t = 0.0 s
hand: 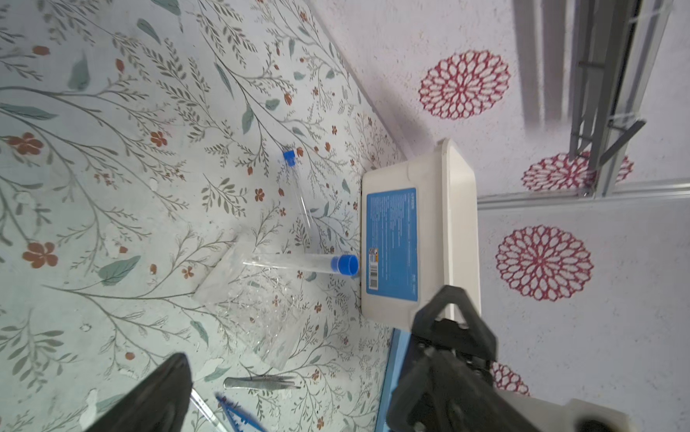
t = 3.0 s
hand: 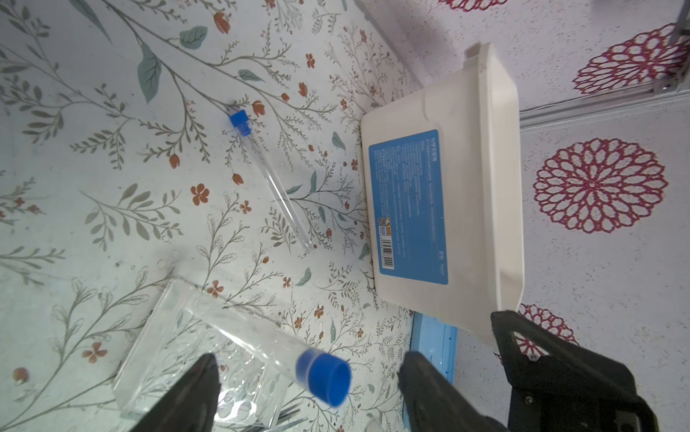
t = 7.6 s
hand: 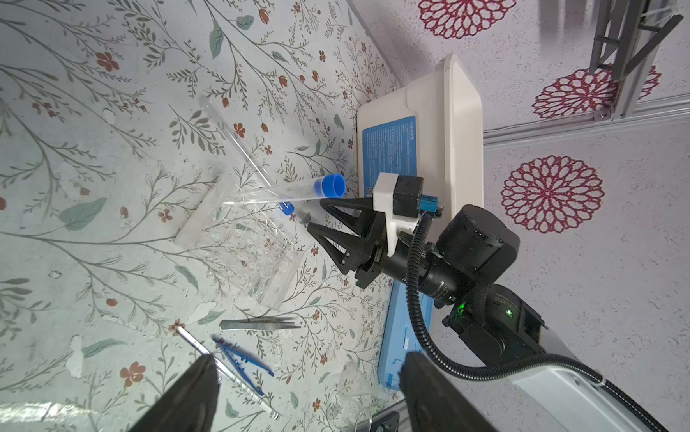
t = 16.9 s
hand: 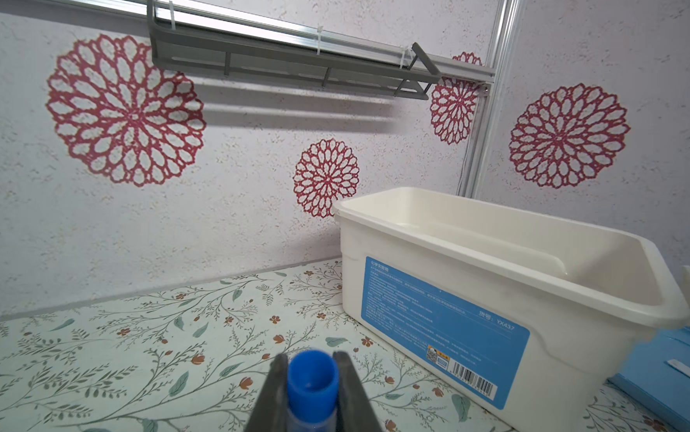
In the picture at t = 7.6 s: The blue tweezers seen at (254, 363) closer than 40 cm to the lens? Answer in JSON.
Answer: {"result": true}
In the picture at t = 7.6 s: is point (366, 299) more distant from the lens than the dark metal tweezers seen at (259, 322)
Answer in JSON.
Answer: {"result": true}
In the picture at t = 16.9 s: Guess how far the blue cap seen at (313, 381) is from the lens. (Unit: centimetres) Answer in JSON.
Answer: {"result_cm": 7.6}
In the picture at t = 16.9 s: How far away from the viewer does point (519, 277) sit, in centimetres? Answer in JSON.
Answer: {"result_cm": 24.3}
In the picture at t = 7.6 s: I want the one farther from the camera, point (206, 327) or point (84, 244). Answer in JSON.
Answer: {"result": "point (206, 327)"}
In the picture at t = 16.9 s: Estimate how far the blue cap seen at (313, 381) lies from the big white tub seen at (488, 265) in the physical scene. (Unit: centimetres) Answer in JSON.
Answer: {"result_cm": 22.8}
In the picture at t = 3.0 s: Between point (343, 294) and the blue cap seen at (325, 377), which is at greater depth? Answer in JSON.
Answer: {"result": "point (343, 294)"}
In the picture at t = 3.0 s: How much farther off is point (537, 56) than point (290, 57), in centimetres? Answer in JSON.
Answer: {"result_cm": 27.7}
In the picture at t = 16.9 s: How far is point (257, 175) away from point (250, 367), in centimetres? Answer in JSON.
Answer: {"result_cm": 32.6}
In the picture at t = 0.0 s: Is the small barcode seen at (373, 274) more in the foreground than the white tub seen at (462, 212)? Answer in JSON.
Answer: {"result": true}
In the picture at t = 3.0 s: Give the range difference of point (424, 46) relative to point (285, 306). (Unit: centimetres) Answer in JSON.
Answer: {"result_cm": 27.0}
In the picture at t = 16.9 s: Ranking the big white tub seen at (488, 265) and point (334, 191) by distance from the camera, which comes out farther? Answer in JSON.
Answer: {"result": "point (334, 191)"}
